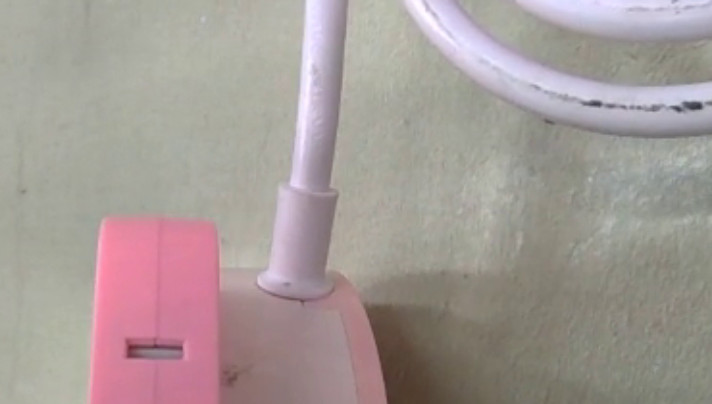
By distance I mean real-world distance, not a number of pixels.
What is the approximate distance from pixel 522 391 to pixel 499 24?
71mm

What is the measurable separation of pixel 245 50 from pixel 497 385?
0.372 ft

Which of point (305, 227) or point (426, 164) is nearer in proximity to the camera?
point (305, 227)

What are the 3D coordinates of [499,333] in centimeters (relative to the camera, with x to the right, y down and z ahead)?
(2.8, 2.6, 16.8)

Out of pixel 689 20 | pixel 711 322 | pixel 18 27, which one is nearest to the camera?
pixel 689 20

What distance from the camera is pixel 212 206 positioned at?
0.237 meters

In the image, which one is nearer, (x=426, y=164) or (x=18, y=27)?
(x=426, y=164)

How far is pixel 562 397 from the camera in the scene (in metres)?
0.157

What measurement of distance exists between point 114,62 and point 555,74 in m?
0.187

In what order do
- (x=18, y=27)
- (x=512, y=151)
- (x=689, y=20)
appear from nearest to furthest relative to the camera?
(x=689, y=20) → (x=512, y=151) → (x=18, y=27)

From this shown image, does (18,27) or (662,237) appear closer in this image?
(662,237)

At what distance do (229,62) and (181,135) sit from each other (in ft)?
0.097

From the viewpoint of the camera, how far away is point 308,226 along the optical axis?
135mm

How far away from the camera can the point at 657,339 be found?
146 millimetres

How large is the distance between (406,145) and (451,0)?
55mm

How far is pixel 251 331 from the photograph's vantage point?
12.6cm

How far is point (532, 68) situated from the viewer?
0.131m

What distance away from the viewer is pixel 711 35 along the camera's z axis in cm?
12.0

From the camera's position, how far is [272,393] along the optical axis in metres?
0.118

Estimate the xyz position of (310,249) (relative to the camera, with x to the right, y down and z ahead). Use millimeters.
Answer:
(-8, 8, 135)

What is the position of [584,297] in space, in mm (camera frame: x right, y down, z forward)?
(41, 18, 156)

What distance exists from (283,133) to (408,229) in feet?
0.160

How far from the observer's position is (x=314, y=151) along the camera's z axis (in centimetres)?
13.8
